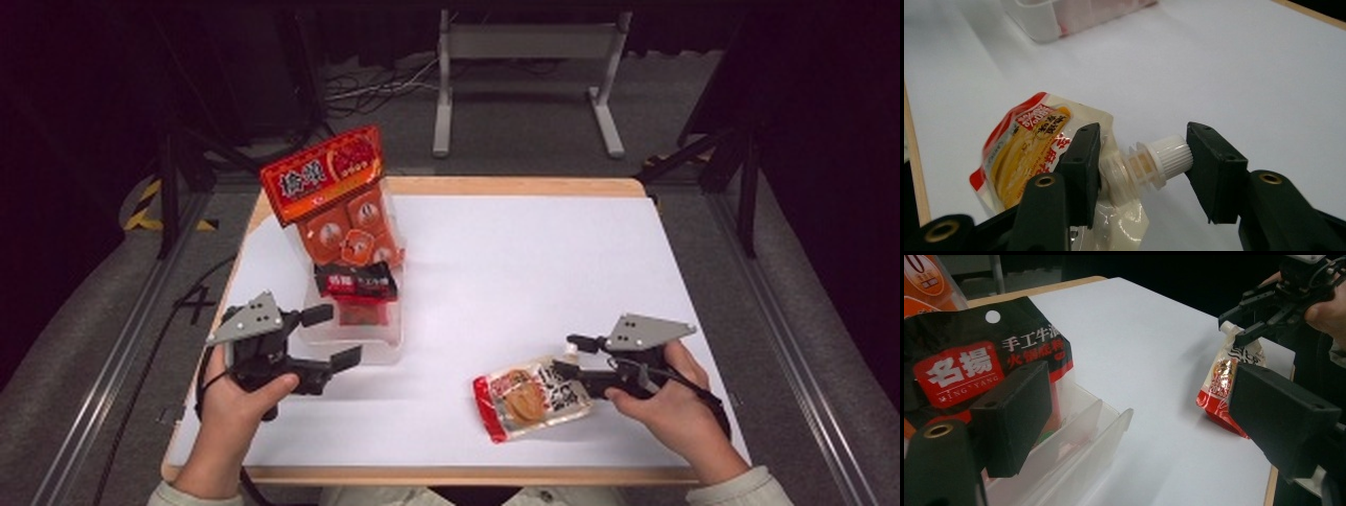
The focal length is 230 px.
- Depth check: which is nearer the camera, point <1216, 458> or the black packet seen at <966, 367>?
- the black packet seen at <966, 367>
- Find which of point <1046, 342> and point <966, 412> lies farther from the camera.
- point <1046, 342>
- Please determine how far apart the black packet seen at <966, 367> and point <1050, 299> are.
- 39.3 centimeters
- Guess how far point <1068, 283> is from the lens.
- 61.8 centimeters
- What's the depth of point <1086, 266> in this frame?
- 138.3 centimeters
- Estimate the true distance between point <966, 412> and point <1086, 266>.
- 143.9 centimeters
